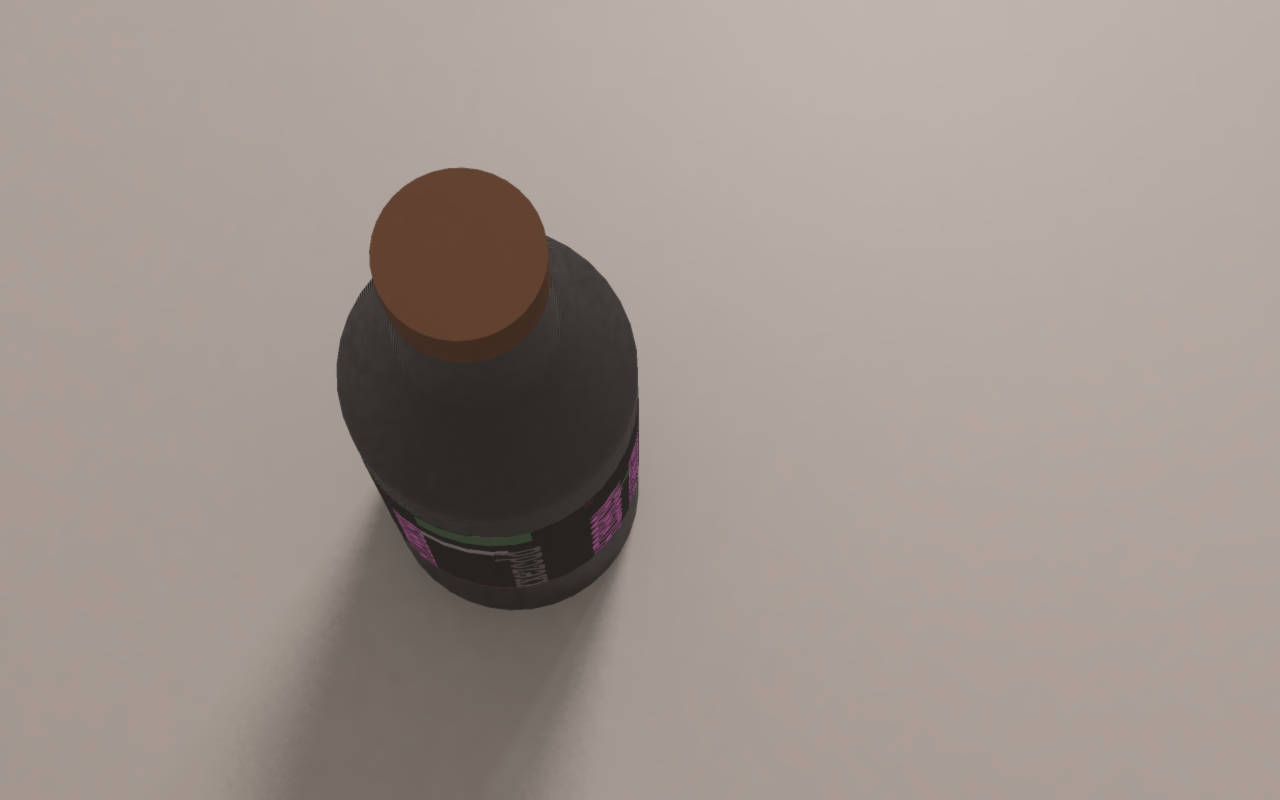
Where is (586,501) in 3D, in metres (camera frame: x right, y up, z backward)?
(-0.011, -0.021, -0.597)

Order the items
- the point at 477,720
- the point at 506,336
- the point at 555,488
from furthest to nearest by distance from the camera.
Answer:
the point at 477,720 > the point at 555,488 > the point at 506,336

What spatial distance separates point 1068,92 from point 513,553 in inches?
8.24

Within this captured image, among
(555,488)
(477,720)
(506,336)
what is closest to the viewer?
(506,336)

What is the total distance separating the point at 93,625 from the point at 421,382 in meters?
0.208

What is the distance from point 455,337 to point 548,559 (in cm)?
16.0

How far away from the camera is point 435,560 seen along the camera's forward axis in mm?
658

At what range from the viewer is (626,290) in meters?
0.726

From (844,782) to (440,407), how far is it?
20.4cm

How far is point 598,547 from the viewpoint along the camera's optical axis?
66.6 cm

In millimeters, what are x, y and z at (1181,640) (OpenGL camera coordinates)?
(131, -58, -708)

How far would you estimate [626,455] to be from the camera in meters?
0.606

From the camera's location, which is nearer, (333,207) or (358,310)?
(358,310)

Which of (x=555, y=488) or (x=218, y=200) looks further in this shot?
(x=218, y=200)

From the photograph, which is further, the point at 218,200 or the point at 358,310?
the point at 218,200

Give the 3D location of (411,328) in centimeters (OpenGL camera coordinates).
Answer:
(-3.8, 1.2, -48.7)

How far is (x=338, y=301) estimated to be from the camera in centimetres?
72.5

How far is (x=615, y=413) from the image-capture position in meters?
0.572

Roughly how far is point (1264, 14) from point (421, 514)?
0.916 ft

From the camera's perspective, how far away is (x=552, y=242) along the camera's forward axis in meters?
0.580

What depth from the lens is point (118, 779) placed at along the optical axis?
0.702m

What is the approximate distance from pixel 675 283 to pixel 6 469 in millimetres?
171

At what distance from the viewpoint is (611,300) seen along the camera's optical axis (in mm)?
577
